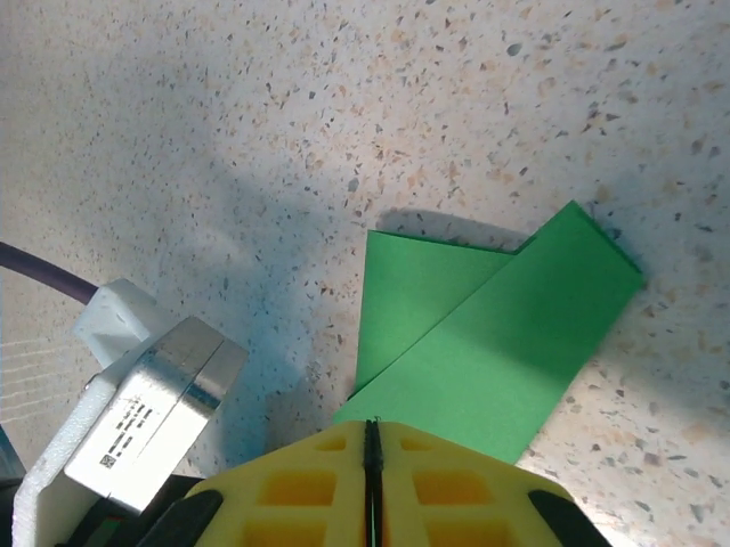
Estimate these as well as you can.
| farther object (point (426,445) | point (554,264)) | point (554,264) |
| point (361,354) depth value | 15.4 cm |
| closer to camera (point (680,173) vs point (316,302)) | point (680,173) |
